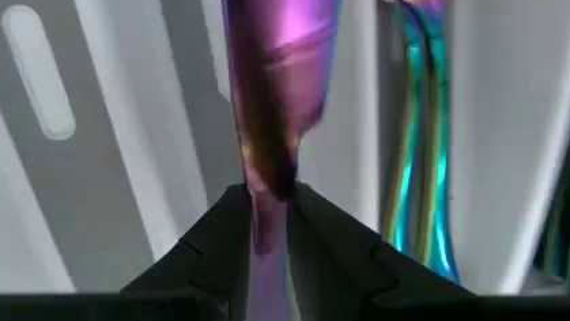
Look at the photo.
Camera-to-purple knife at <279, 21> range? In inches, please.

about 3.2 inches

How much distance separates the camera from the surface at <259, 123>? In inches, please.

about 3.6 inches

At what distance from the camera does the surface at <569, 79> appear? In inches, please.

about 5.6 inches

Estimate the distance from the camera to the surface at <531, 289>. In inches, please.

about 7.9 inches

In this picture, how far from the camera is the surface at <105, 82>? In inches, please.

about 5.2 inches

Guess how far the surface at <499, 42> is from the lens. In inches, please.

about 5.7 inches

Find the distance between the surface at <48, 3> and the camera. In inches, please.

about 4.7 inches

